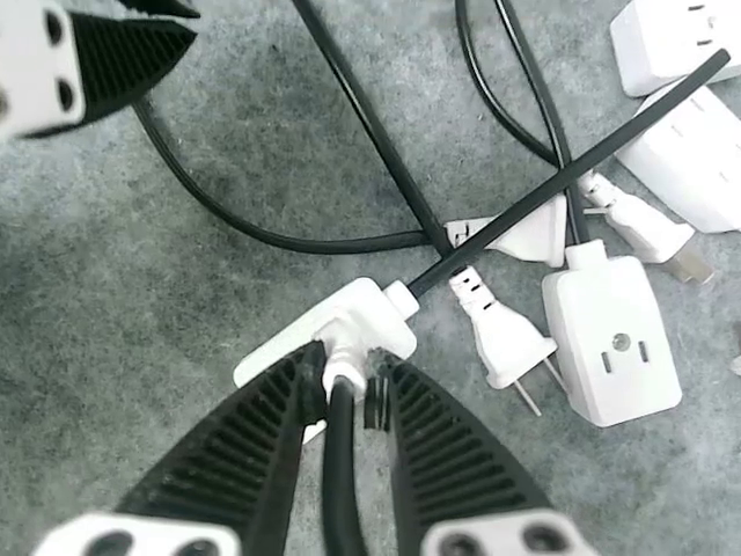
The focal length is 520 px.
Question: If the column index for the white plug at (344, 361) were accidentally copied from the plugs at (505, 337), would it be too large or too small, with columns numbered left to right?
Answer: too large

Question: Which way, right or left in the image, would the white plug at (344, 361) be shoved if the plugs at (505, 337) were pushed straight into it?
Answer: left

